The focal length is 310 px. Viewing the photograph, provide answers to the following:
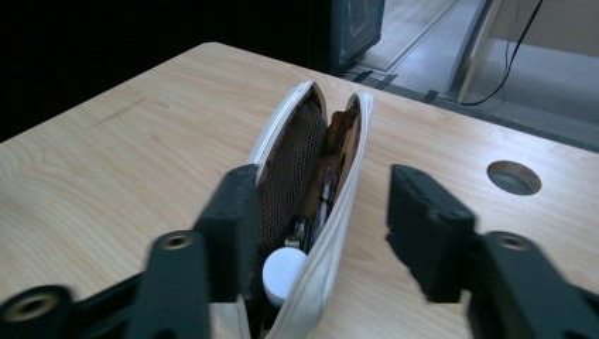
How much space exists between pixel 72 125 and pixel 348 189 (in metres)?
0.426

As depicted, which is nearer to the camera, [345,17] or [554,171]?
[554,171]

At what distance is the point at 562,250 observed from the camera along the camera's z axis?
0.257 meters

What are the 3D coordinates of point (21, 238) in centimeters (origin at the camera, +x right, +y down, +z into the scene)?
(-26.5, 6.5, 29.2)

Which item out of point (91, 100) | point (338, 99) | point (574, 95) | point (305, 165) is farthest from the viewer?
point (574, 95)

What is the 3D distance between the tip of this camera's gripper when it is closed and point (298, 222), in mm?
91

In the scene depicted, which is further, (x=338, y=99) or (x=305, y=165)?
(x=338, y=99)

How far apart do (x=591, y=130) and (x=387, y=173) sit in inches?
60.49

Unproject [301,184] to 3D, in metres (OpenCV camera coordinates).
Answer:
(0.003, 0.012, 0.252)

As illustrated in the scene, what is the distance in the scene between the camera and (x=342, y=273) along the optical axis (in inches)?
9.94

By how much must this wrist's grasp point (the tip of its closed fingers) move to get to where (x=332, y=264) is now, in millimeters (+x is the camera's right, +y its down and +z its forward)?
(8, 39, 41)

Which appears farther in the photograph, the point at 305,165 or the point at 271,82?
the point at 271,82

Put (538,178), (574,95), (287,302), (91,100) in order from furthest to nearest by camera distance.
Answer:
(574,95)
(91,100)
(538,178)
(287,302)

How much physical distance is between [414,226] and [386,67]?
188.7 cm

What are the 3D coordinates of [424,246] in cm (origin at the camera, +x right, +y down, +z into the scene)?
(3.2, 1.9, 7.7)

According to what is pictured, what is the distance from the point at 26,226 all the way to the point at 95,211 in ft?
0.215

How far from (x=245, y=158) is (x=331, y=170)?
4.07 inches

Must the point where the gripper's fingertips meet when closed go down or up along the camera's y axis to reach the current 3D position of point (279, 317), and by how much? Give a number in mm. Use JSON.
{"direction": "down", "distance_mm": 62}

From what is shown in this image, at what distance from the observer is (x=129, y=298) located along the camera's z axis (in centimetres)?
6.2

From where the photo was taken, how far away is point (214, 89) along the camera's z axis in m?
0.465

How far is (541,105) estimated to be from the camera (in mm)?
1449

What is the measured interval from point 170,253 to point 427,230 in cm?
5.9

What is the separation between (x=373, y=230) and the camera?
279mm

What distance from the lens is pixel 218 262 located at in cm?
7.3

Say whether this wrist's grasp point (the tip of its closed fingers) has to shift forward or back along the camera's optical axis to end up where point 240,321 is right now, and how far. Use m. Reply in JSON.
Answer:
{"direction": "forward", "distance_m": 0.049}

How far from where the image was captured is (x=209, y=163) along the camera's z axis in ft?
1.155

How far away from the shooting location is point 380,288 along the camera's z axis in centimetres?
24.2
